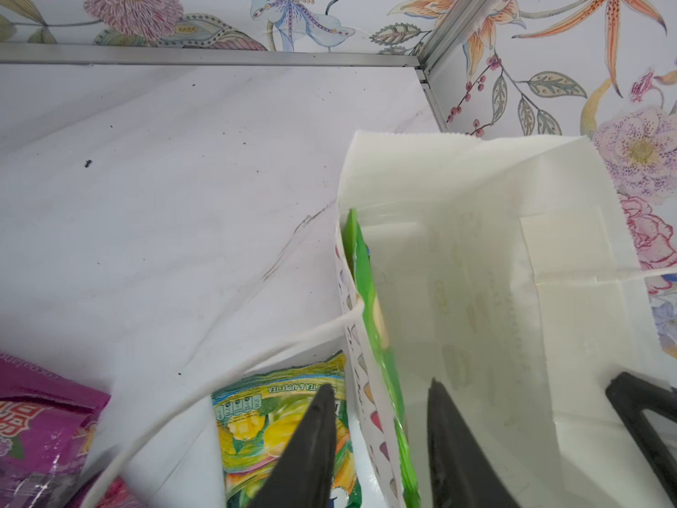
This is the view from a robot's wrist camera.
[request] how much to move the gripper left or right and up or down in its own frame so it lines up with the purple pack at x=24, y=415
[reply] To center the purple pack at x=24, y=415 on the tool axis, the gripper moves 23.8 cm to the left and 10.8 cm down.
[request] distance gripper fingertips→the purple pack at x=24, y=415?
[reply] From the fingertips, the distance to the purple pack at x=24, y=415 comes to 27.0 cm.
